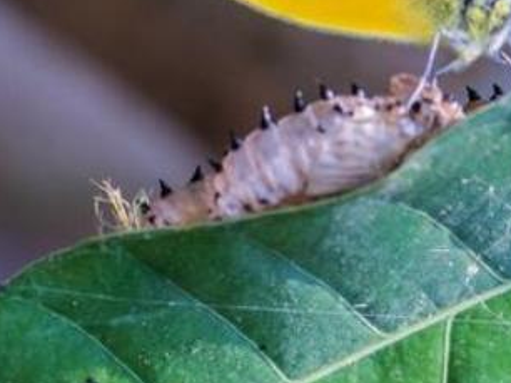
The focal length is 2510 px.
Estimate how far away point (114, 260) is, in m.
0.149
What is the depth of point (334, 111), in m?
0.147
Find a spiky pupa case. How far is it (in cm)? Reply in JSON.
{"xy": [296, 158], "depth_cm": 14.7}
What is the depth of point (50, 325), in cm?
15.2
